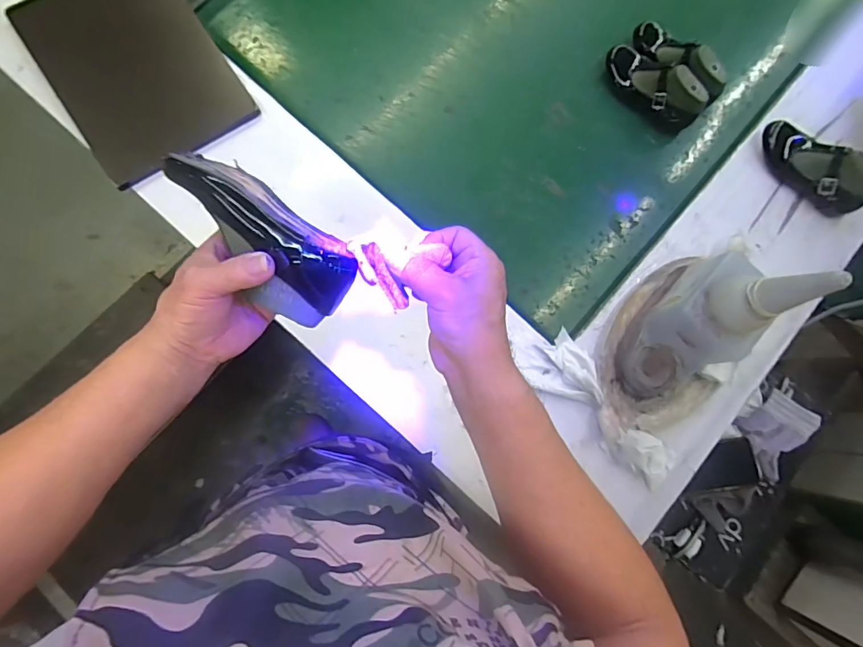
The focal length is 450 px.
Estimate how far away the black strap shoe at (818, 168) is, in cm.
71.4
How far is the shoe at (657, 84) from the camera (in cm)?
78.1
